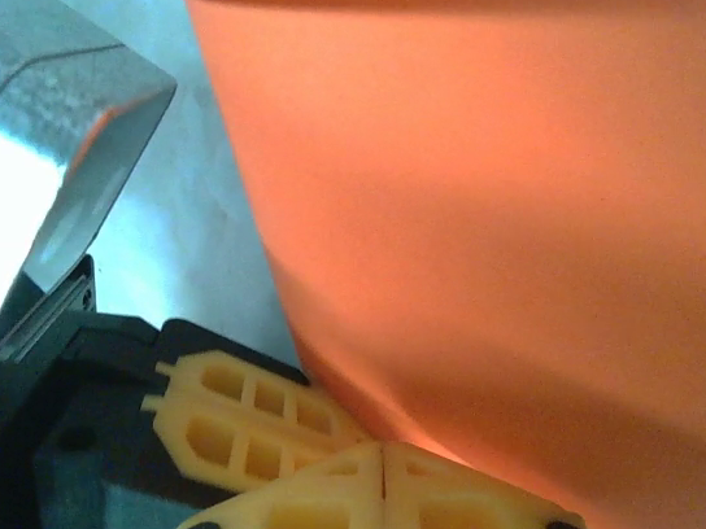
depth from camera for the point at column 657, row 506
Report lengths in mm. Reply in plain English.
The point at column 657, row 506 appears at a camera distance of 85 mm.

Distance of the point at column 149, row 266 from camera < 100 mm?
No.

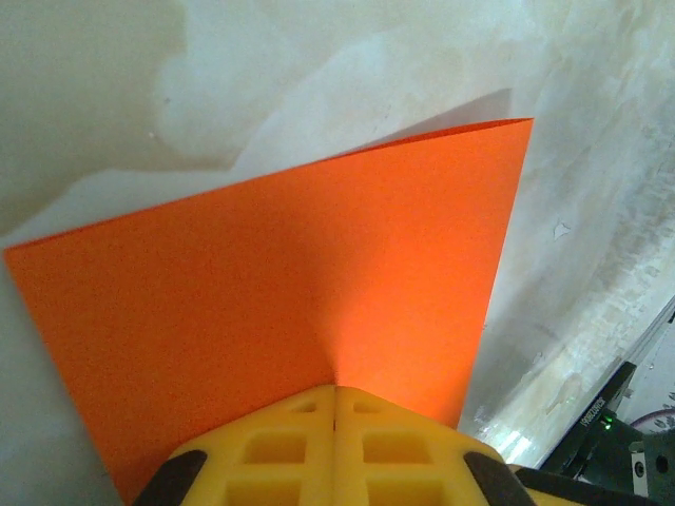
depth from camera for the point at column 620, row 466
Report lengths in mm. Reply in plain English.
The point at column 620, row 466 appears at a camera distance of 343 mm.

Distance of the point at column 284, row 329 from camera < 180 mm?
Yes.

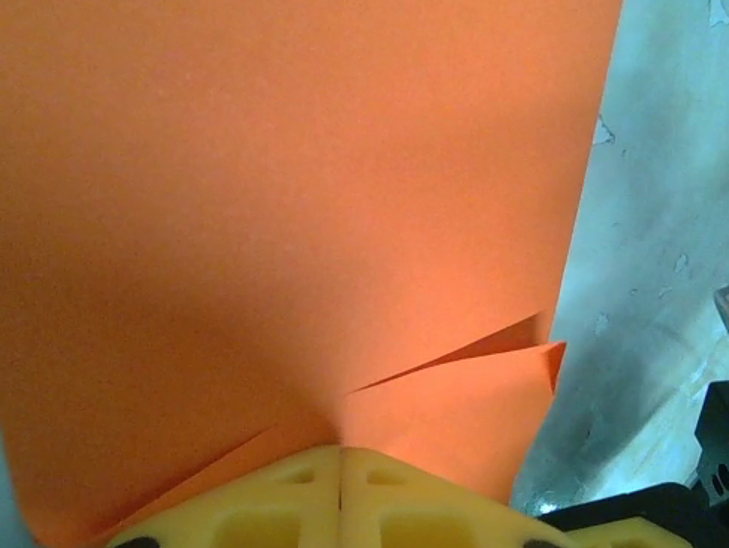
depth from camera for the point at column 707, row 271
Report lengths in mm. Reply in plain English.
The point at column 707, row 271 appears at a camera distance of 204 mm.

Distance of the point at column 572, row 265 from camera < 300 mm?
Yes.

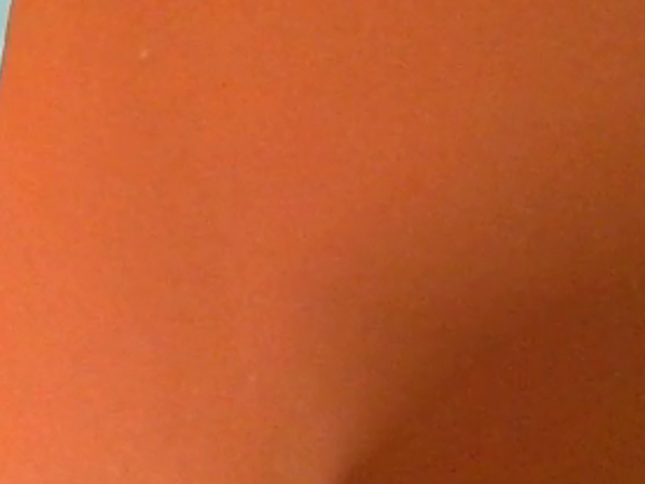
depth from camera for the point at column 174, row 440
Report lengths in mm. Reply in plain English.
The point at column 174, row 440 appears at a camera distance of 98 mm.

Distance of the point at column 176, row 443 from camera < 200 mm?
Yes.

